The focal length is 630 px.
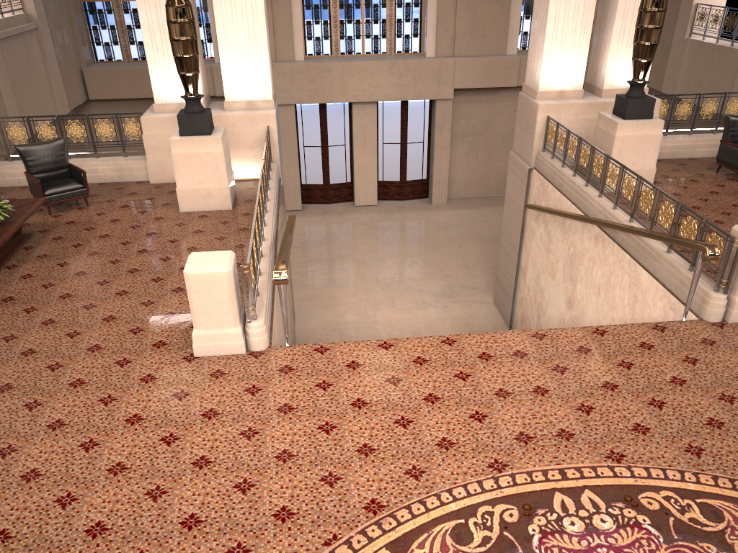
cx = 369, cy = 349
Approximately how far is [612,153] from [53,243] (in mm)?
7388

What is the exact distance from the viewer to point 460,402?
193 inches

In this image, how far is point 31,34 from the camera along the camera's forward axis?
1255 centimetres

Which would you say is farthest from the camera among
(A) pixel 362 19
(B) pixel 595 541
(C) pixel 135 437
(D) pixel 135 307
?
(A) pixel 362 19

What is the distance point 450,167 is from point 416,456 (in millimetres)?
14352

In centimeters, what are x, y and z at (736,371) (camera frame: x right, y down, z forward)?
(302, 18, 523)

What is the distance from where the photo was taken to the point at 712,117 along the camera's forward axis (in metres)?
13.9

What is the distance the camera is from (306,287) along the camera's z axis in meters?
13.2

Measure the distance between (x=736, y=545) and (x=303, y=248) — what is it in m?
12.3

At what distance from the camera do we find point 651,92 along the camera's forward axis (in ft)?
53.3

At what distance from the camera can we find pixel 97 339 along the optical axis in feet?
19.0

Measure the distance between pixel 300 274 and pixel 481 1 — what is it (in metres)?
7.93

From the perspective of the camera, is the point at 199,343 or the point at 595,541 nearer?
the point at 595,541

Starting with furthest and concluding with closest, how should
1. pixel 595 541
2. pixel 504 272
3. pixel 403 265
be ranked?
pixel 403 265
pixel 504 272
pixel 595 541

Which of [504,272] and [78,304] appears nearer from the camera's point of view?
[78,304]

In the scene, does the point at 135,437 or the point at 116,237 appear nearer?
the point at 135,437

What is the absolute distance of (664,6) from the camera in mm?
8021

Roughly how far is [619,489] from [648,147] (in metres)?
6.33

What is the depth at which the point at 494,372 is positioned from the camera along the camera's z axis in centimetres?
525

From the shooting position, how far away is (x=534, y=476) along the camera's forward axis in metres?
4.23

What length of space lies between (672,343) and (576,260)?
3248 mm

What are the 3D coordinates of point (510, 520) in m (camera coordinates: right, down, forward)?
(0.87, 1.05, 3.91)

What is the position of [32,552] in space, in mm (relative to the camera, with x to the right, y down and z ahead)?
(-1977, 1197, 3734)
